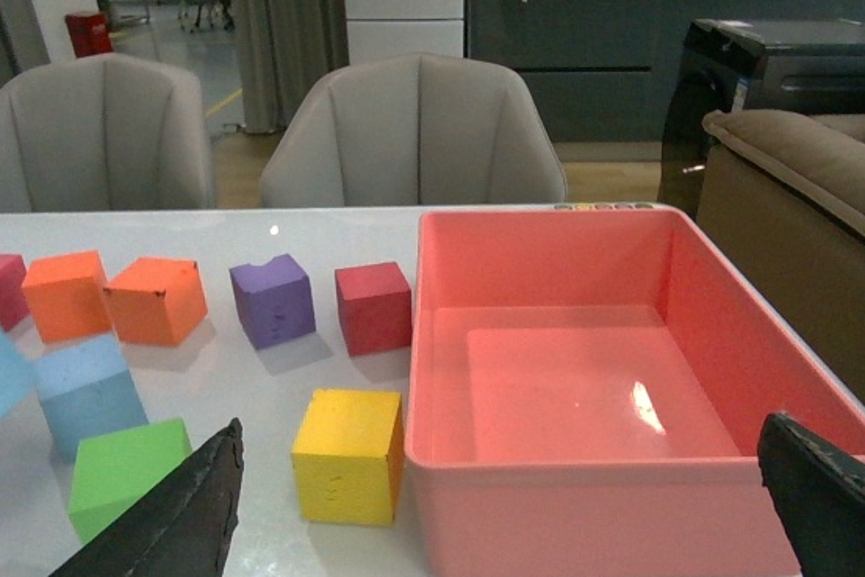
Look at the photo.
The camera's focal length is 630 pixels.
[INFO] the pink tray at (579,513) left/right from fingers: 72 millimeters to the right.
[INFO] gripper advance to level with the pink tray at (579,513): 149 millimeters.
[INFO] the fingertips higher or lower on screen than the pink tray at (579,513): Higher.
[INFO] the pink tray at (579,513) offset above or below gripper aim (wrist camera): 192 millimeters down.
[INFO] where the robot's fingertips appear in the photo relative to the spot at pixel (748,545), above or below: Above.
